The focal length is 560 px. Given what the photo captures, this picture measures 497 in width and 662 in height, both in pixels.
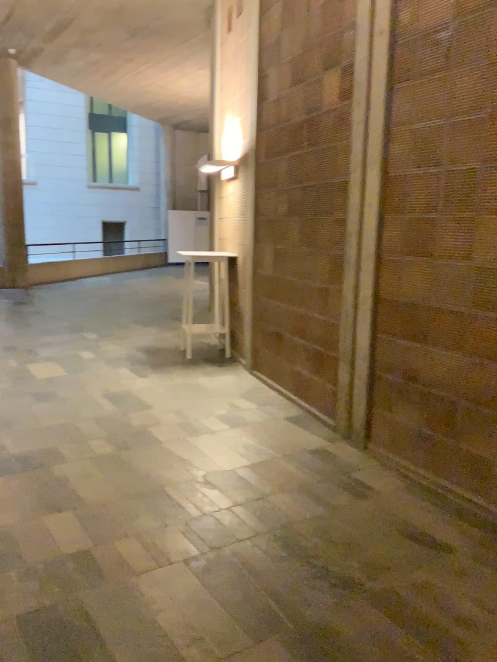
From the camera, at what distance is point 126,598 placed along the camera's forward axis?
7.42 feet

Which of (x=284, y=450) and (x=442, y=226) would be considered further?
(x=284, y=450)

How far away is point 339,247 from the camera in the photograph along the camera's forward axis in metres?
3.97

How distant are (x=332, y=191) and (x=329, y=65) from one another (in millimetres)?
899

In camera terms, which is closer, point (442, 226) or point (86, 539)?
point (86, 539)

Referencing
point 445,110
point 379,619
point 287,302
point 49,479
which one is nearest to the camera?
point 379,619

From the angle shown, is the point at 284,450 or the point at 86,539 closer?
the point at 86,539

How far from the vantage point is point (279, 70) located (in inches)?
186

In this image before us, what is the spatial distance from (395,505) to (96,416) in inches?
92.0

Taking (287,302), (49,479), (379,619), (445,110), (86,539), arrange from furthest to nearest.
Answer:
(287,302) → (49,479) → (445,110) → (86,539) → (379,619)

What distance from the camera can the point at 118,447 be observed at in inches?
148

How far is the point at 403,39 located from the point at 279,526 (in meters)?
2.82

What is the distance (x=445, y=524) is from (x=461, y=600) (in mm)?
617

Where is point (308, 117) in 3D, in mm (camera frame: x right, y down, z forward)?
(463, -1649, 4359)

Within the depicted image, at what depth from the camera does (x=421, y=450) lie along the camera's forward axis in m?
3.39

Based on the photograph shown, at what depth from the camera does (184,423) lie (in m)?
4.22

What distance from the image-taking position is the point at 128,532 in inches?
108

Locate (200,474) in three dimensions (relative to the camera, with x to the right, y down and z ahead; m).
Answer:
(-0.29, 0.86, 3.40)

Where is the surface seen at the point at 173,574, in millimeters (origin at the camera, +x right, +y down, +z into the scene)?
(-321, 1045, 2422)

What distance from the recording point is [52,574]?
2.40m

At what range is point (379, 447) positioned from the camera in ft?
12.2

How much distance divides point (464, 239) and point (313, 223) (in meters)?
1.51

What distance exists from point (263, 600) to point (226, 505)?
795 mm
